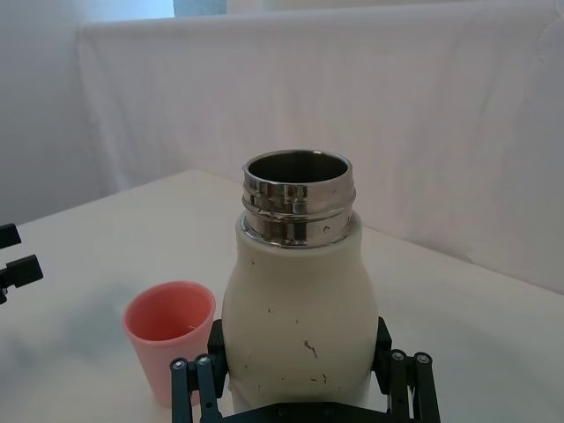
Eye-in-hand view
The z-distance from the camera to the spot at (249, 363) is 139 millimeters.
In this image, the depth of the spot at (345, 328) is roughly 132 millimeters.
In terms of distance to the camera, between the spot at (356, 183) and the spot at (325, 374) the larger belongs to the spot at (356, 183).
